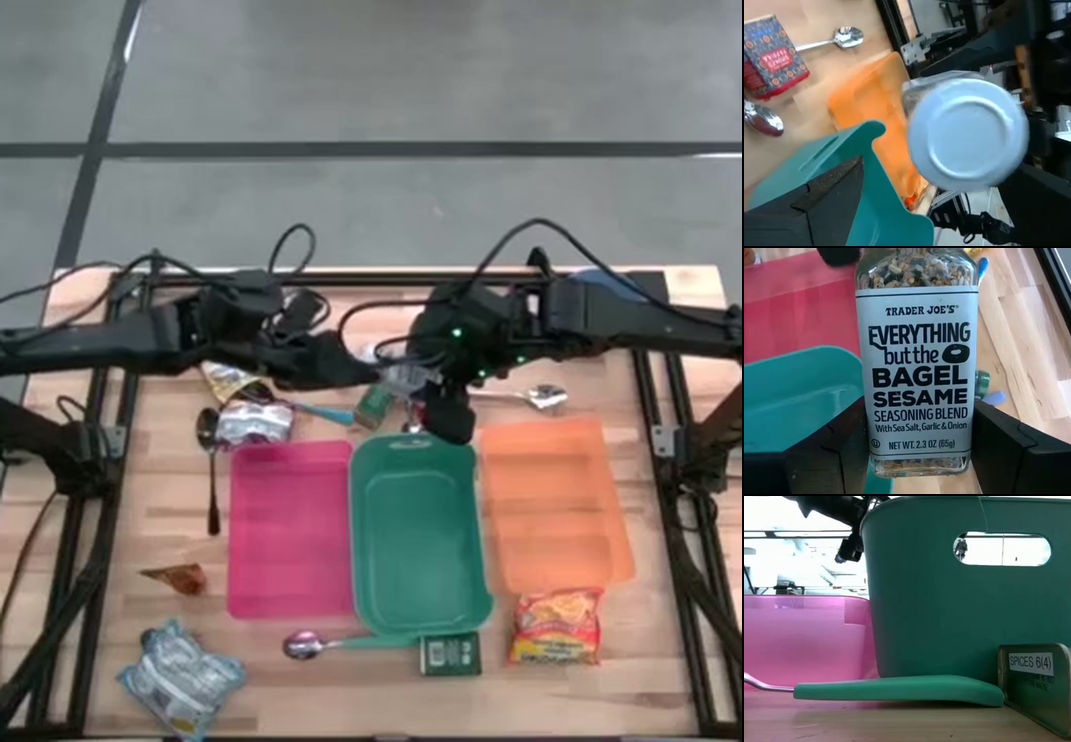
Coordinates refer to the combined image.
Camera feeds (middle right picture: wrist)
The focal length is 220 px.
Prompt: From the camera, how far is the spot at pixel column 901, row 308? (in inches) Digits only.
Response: 2.9

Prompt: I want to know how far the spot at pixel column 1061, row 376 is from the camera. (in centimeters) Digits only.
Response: 36.0

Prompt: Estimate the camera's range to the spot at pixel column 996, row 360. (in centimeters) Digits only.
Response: 36.4

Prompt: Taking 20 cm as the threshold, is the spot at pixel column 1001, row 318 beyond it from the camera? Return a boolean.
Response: True

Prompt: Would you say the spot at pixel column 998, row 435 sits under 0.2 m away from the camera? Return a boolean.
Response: True

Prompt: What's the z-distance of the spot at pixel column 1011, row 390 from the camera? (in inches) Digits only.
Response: 13.9

